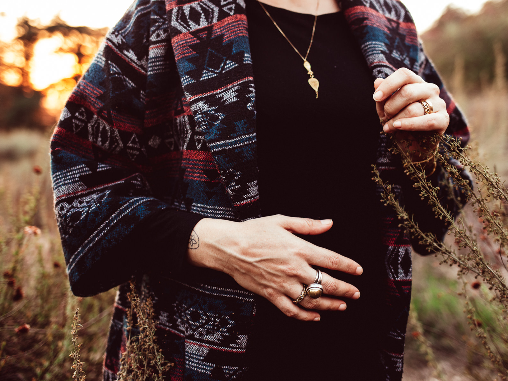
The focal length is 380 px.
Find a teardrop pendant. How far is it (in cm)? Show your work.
Position in the image: (311, 79)
Edges: (305, 60), (317, 98)
Apparent size = sqrt((317 - 305)^2 + (98 - 60)^2) = 40 px
True size: about 4.6 cm
Depth = focal length * true size / apparent size = 380 * 4.6 / 40 = 43.7 cm
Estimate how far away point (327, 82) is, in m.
0.450
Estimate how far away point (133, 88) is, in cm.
42.2
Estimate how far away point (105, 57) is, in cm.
41.5
